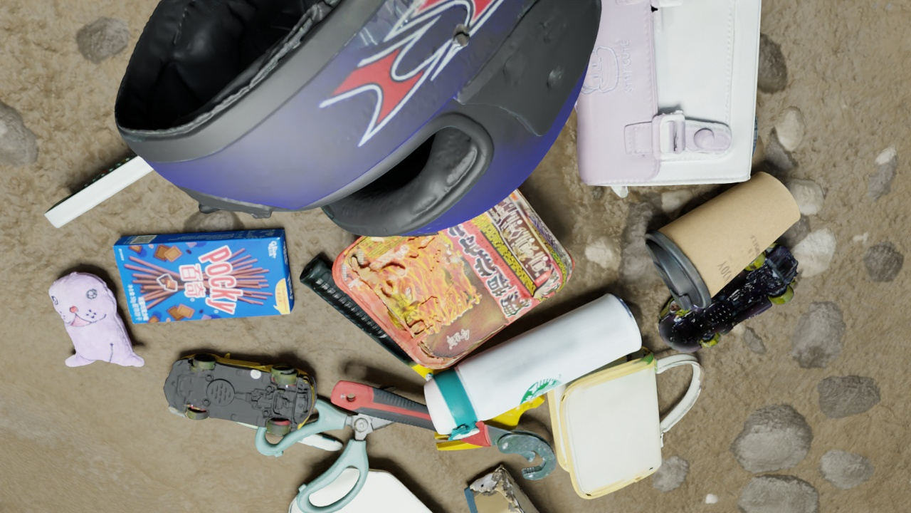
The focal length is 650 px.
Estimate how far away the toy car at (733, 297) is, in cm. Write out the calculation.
Edges: (660, 335), (797, 265)
Real size across the view ≈ 16.4 cm
Apparent size = √((797 - 660)² + (335 - 265)²) = 154 px
Depth = focal length · real size / apparent size = 650 · 16.4 / 154 = 69.2 cm
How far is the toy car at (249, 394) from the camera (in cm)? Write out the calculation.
Edges: (165, 379), (314, 407)
Real size across the view ≈ 15.9 cm
Apparent size = √((314 - 165)² + (407 - 379)²) = 152 px
Depth = focal length · real size / apparent size = 650 · 15.9 / 152 = 68.0 cm
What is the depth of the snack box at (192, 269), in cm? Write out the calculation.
Edges: (120, 277), (290, 268)
Real size across the view ≈ 16.7 cm
Apparent size = √((290 - 120)² + (277 - 268)²) = 170 px
Depth = focal length · real size / apparent size = 650 · 16.7 / 170 = 63.9 cm
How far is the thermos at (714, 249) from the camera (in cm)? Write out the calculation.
Edges: (661, 277), (796, 202)
Real size across the view ≈ 15.1 cm
Apparent size = √((796 - 661)² + (277 - 202)²) = 154 px
Depth = focal length · real size / apparent size = 650 · 15.1 / 154 = 63.7 cm
